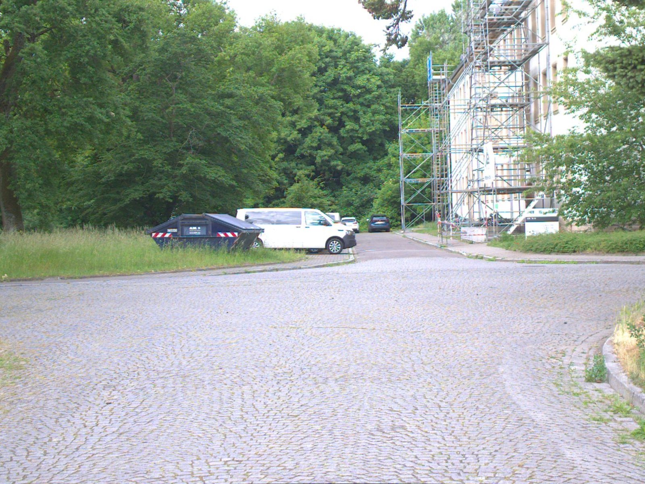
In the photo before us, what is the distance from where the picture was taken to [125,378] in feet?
46.6

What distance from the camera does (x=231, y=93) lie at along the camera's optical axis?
251ft

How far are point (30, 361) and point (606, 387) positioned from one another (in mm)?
7160

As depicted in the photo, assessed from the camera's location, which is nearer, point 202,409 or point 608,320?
point 202,409

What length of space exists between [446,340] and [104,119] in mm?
44440

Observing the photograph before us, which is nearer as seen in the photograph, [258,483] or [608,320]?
[258,483]

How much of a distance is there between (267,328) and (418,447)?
394 inches

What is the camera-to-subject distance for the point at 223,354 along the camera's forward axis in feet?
52.5

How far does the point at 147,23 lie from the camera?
59478mm

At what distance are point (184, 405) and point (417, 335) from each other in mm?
6331

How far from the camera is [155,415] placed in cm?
1140

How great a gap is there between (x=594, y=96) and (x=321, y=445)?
125 ft

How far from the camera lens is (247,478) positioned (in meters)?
8.37

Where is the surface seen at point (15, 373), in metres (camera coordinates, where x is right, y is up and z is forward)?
(-3.41, -1.45, 15.42)

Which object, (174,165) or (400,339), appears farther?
(174,165)

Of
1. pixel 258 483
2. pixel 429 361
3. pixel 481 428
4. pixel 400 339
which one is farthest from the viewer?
pixel 400 339

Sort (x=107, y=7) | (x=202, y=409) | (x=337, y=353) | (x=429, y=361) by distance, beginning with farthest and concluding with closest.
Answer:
(x=107, y=7) > (x=337, y=353) > (x=429, y=361) > (x=202, y=409)

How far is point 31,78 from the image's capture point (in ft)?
192

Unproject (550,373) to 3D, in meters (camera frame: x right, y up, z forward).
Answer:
(2.27, -1.30, 13.71)

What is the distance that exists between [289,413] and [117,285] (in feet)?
74.9

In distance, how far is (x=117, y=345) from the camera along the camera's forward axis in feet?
58.1

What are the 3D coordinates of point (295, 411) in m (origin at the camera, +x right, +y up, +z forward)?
(-0.22, -1.37, 11.30)

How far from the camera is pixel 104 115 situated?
59037 mm
